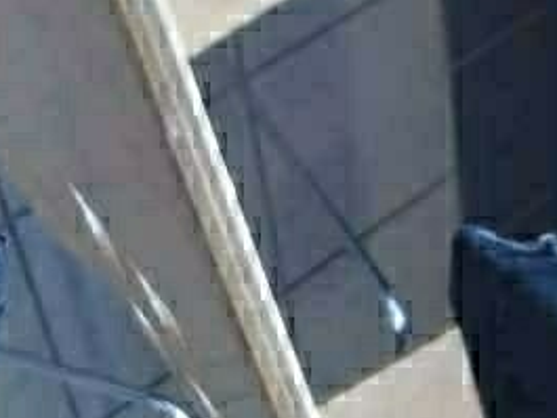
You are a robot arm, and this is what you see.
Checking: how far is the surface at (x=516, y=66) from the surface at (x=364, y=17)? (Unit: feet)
0.9
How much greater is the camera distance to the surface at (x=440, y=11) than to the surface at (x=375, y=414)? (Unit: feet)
1.6
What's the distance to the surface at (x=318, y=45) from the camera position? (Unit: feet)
4.7
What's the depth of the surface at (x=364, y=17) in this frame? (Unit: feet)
4.8
